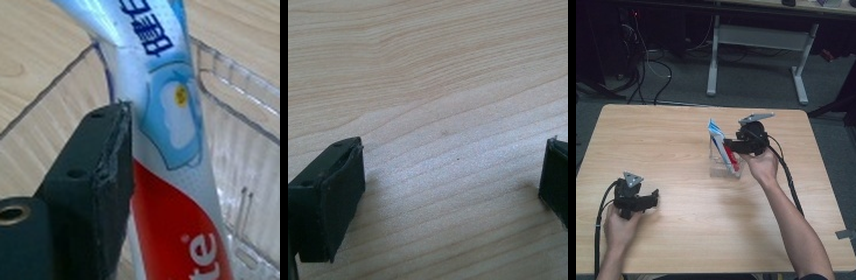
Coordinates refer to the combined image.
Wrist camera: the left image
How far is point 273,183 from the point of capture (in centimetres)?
15.7

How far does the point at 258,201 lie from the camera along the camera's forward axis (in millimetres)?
174

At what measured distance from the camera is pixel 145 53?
10.3 centimetres

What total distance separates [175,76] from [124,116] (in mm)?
18

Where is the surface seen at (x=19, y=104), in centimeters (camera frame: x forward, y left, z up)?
(28.0, 7.3, 2.2)

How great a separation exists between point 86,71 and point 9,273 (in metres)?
0.091

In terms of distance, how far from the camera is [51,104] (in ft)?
0.456

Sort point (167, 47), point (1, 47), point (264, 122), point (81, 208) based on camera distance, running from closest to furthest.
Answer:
1. point (81, 208)
2. point (167, 47)
3. point (264, 122)
4. point (1, 47)

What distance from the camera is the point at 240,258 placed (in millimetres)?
212

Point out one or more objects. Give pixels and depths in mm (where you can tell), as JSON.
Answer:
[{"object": "toothpaste tube", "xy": [167, 185], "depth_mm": 105}, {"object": "clear plastic bin", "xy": [248, 185]}]

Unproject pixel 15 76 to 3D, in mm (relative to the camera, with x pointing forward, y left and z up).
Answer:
(291, 79, 41)

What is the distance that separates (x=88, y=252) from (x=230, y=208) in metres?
0.138

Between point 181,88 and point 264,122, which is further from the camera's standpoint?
point 264,122

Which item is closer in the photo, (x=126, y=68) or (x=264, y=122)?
(x=126, y=68)

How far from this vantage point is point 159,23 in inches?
4.05

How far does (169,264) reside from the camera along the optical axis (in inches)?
4.25

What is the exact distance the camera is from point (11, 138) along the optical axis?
13.5cm
